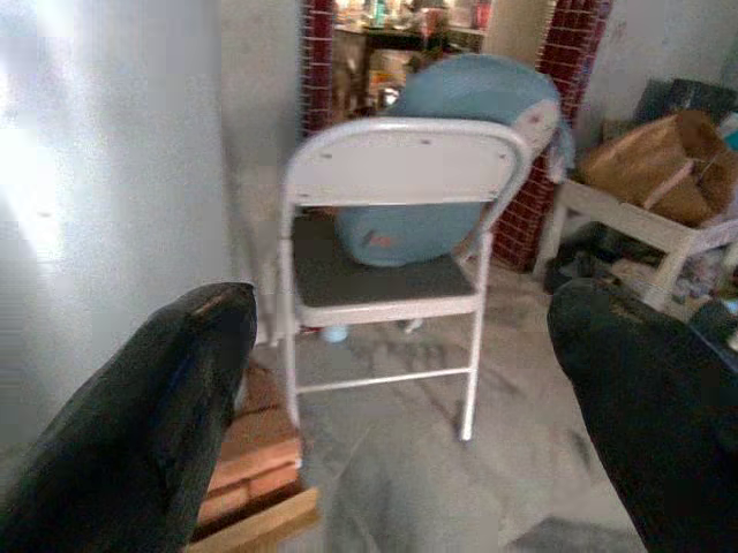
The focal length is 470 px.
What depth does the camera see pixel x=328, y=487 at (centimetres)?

It's about 94.5cm away.

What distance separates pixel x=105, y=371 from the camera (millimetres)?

Around 66mm.

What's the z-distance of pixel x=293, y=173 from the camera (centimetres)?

That's 70.2cm.

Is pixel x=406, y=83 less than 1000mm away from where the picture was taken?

yes

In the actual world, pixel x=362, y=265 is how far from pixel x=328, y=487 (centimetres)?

~45.7cm

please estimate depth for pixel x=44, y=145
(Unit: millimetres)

Depth: 492mm.

